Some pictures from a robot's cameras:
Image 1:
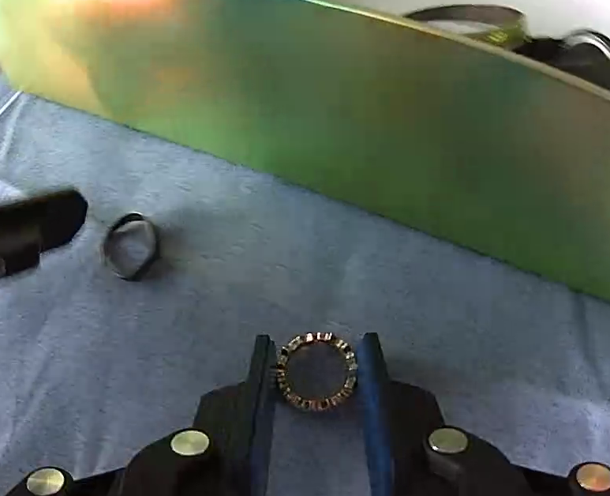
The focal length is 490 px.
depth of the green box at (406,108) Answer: ~4 inches
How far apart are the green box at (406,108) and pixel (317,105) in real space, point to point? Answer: ~1 inch
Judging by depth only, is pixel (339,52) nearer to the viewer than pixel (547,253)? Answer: Yes
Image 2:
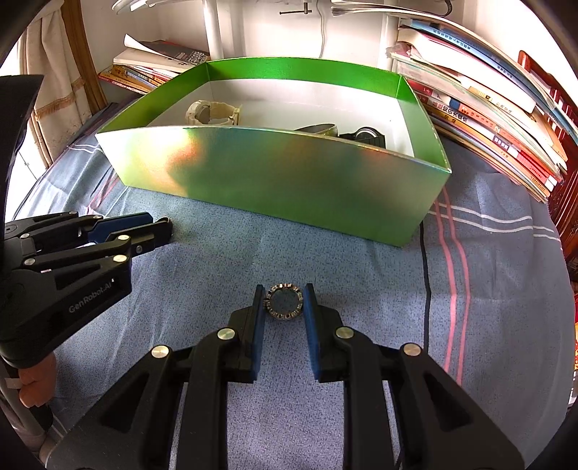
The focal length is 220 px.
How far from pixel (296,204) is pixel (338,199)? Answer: ~1 inch
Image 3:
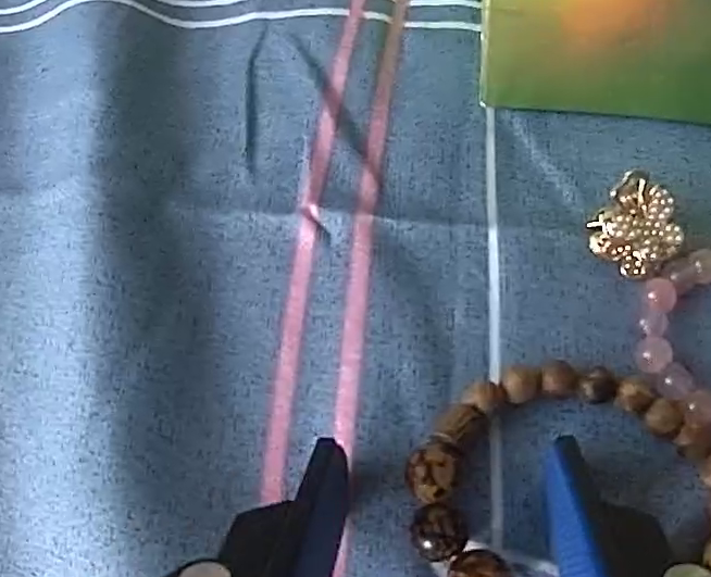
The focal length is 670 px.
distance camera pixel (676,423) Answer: ~5 inches
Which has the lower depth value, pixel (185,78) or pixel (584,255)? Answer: Pixel (584,255)
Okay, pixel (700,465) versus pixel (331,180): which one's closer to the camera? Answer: Pixel (700,465)
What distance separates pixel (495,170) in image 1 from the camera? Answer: ~4 inches
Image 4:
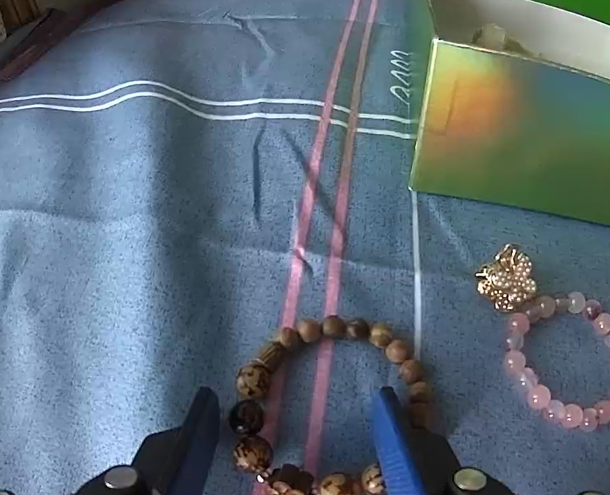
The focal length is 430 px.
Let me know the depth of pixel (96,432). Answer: ~5 inches
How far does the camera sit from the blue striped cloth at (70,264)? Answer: ~7 inches
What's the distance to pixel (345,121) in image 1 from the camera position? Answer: ~5 inches
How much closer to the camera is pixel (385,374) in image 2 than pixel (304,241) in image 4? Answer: 4 inches
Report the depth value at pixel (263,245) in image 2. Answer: ~6 inches
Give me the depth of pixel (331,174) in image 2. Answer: ~4 inches
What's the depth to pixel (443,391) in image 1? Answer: ~5 inches
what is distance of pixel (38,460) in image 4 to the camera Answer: ~5 inches
